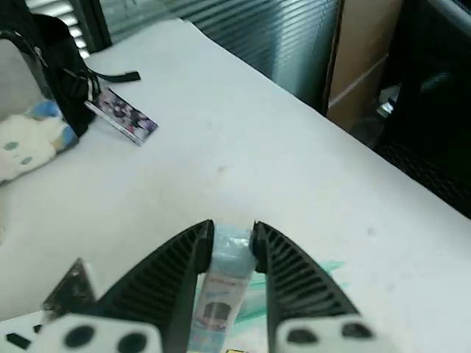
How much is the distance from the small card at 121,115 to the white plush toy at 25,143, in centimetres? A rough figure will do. 14
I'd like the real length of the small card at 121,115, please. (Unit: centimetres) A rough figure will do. 10
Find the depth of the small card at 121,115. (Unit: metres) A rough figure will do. 0.52
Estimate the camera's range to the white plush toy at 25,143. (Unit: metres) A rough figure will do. 0.44
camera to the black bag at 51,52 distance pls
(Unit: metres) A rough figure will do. 0.43
